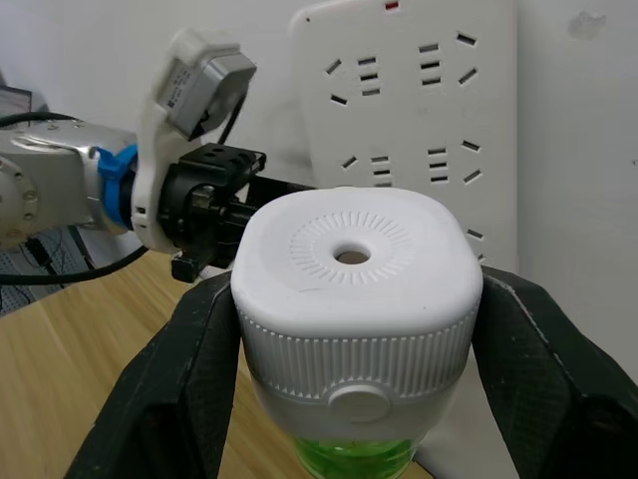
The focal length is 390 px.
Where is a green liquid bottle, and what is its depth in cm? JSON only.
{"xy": [354, 454], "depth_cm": 9.3}
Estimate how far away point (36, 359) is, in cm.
50.1
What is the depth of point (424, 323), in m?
0.07
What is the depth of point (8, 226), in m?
0.20
